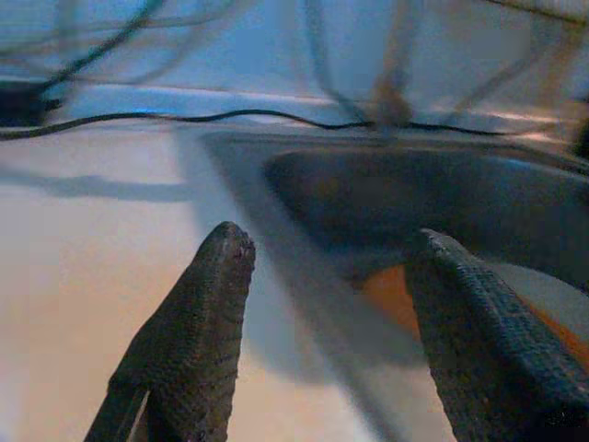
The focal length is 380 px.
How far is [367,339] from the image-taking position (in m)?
0.16

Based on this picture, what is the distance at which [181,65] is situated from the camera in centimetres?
42.8

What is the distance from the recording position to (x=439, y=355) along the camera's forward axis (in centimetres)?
8.1

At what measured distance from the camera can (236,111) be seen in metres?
0.47

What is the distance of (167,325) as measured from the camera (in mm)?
65

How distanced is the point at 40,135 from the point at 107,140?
0.182 ft

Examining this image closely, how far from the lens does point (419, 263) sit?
0.09m

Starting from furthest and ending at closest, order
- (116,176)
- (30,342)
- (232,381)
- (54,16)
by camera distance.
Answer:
(54,16)
(116,176)
(30,342)
(232,381)

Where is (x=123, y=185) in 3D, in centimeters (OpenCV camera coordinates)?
(-12.8, -3.3, 27.9)

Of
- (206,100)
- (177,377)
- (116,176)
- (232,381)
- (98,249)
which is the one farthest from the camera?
(206,100)

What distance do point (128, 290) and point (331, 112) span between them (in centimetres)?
41.5

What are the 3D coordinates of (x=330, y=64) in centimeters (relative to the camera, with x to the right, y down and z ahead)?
(5.0, -22.2, 49.7)

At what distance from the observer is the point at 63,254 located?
0.637ft

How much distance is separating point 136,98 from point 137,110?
13 millimetres

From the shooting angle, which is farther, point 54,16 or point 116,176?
point 54,16

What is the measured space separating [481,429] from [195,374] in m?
0.05

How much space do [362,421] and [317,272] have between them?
8.5cm

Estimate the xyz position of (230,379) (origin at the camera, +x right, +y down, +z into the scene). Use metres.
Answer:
(-0.013, 0.031, 0.077)

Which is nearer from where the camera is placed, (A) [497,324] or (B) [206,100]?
(A) [497,324]

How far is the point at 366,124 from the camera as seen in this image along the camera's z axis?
54.3 centimetres

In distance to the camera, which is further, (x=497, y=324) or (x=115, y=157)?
(x=115, y=157)

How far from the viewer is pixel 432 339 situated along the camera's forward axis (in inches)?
3.35

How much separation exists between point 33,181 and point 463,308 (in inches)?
11.61
